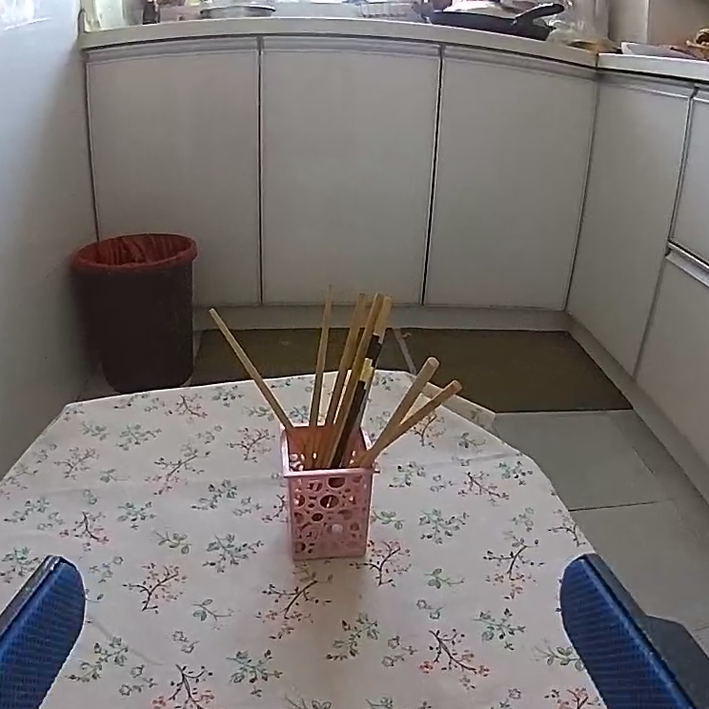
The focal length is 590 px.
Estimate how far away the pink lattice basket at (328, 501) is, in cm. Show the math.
Actual size ~ 6.9 cm
Edges: (287, 494), (371, 490)
Size in pixels = sqrt((371 - 287)**2 + (494 - 490)**2) = 84 px
Depth = focal length * actual size / size in pixels = 590 * 6.9 / 84 = 48.5 cm
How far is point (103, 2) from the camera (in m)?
1.067
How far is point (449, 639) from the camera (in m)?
0.439
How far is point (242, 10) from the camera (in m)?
1.389
